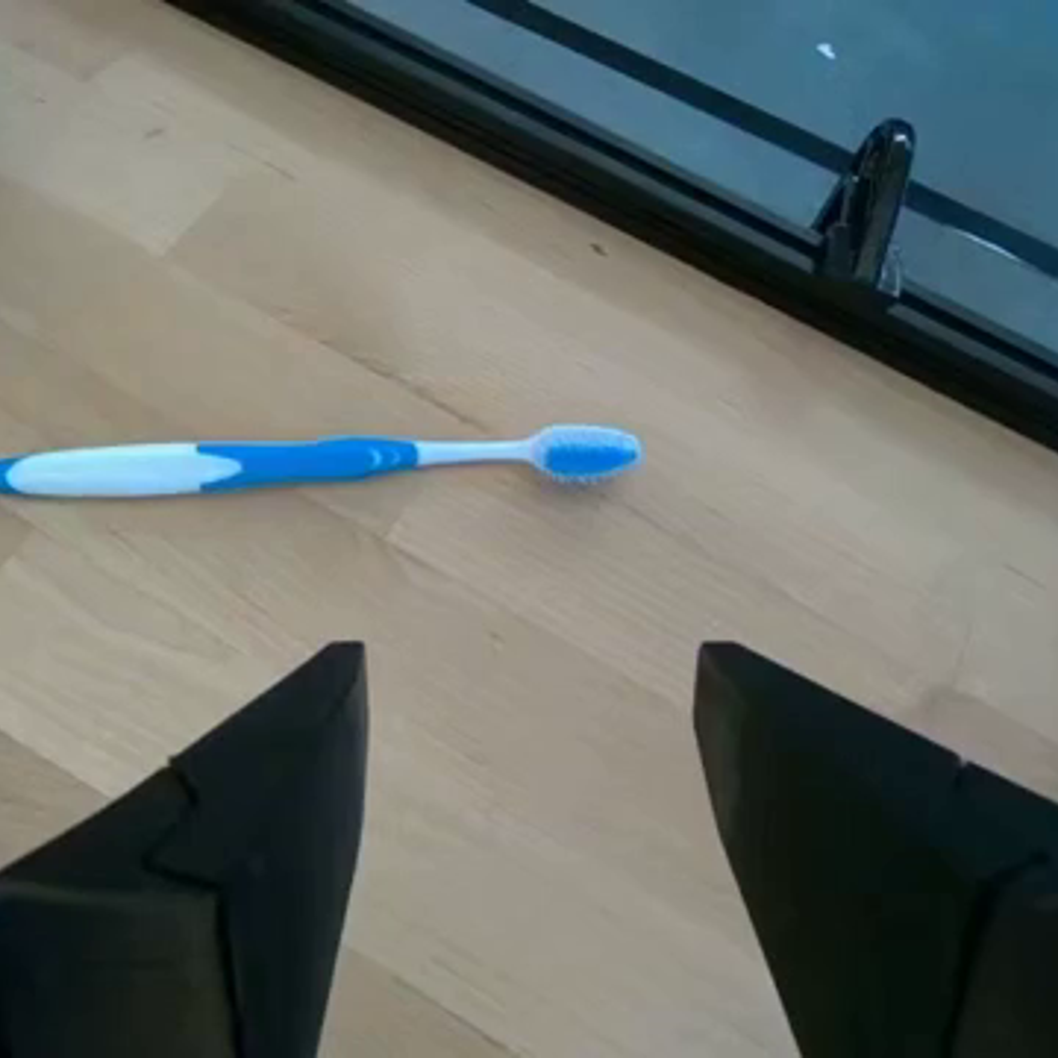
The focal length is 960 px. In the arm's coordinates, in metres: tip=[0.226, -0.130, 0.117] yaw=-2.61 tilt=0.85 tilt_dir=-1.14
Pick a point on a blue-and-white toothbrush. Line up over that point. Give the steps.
Blue-and-white toothbrush: pixel (307, 465)
Where the gripper would land: (435, 858)
Offset right in the picture ~ -0.038 m
Offset up in the picture ~ 0.100 m
Picture right, in the arm's axes = (cos(yaw), sin(yaw)) = (cos(-2.61), sin(-2.61)) = (-0.862, -0.507)
Picture up, in the arm's axes = (-sin(yaw), cos(yaw)) = (0.507, -0.862)
Move = offset right * picture right + offset up * picture up = -0.038 * (-0.862, -0.507) + 0.100 * (0.507, -0.862) = (0.083, -0.067) m
New position = tip + move = (0.226, -0.130) + (0.083, -0.067) = (0.309, -0.197) m
Distance to move = sqrt(0.083**2 + (-0.067)**2) = 0.107 m
Lined up before moving (within 0.02 m)? 0.107 >= 0.02, so no
